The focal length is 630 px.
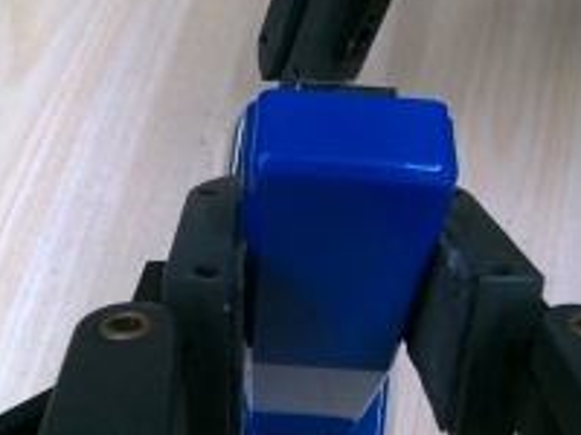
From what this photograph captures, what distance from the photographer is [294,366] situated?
0.102 m

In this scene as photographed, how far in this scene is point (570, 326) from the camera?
0.223 ft

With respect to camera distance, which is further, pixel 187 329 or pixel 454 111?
pixel 454 111

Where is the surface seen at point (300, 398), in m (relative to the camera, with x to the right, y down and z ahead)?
(0.002, 0.033, 0.113)

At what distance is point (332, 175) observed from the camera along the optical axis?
7.5cm

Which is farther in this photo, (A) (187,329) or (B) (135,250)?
(B) (135,250)

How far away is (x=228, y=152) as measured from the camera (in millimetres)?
220

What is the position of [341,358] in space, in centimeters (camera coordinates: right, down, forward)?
(0.8, 2.2, 9.9)

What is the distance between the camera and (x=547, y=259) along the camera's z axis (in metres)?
0.204

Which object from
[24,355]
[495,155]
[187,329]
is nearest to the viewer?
[187,329]

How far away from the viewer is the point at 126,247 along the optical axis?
20.6 centimetres

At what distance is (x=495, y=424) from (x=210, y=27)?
19.9cm

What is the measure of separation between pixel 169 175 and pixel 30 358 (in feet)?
0.242

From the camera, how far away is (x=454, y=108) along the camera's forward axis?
0.228m

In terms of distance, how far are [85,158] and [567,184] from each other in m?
0.166

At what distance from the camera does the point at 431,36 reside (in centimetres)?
24.1

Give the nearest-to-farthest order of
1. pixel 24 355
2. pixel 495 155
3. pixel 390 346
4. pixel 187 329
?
1. pixel 187 329
2. pixel 390 346
3. pixel 24 355
4. pixel 495 155

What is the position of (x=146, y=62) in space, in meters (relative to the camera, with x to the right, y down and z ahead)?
(-0.054, -0.058, 0.236)

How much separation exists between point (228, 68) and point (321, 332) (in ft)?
0.527

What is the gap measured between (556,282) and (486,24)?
0.104 m

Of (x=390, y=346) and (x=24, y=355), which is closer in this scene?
(x=390, y=346)

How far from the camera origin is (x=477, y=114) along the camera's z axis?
0.227m

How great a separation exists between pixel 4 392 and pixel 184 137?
0.331ft
